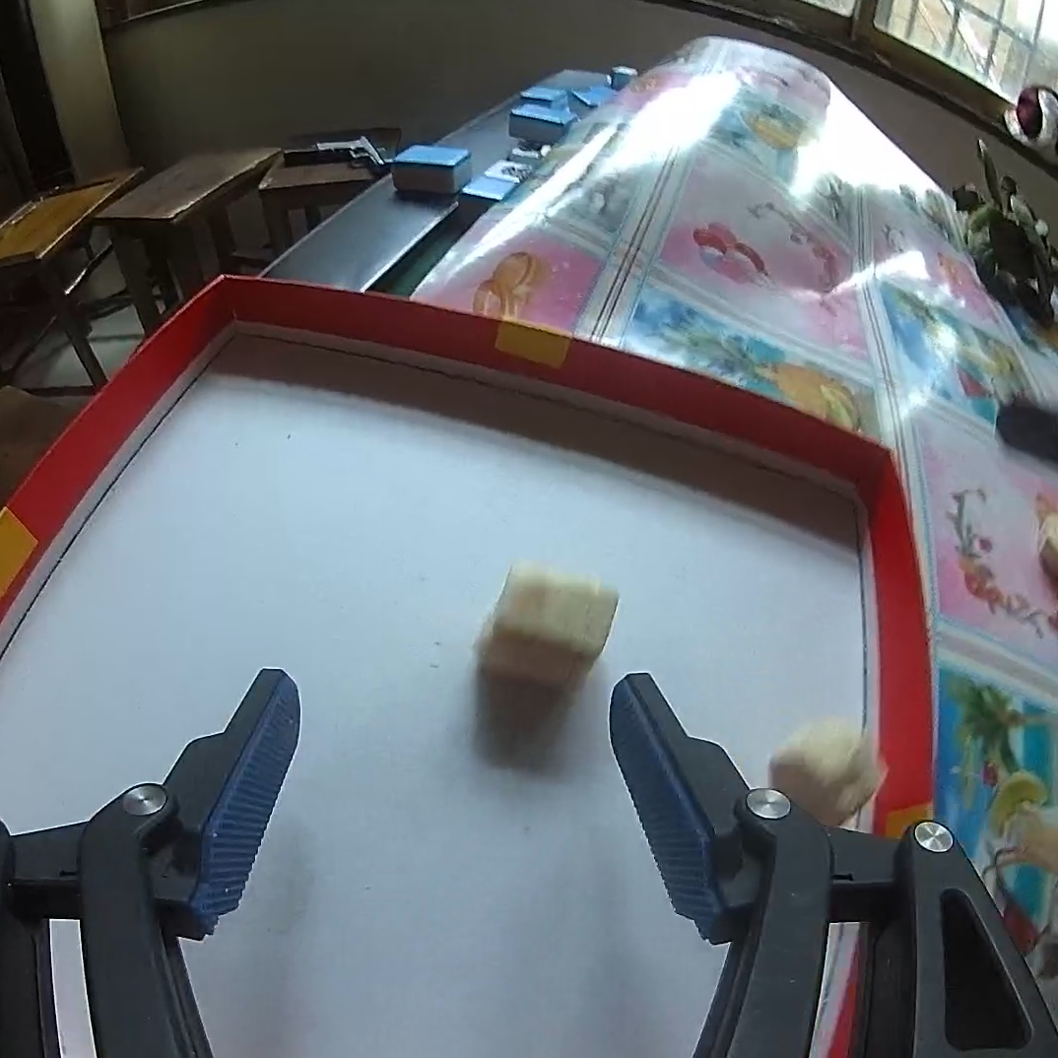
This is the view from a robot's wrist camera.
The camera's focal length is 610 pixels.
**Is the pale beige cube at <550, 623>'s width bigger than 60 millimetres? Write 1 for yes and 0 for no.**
0

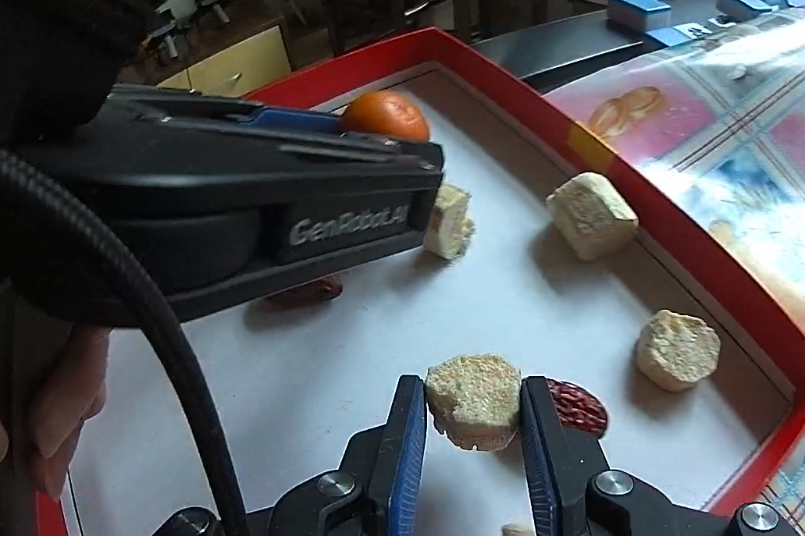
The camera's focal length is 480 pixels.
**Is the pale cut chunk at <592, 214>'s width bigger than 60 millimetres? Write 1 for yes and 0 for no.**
0

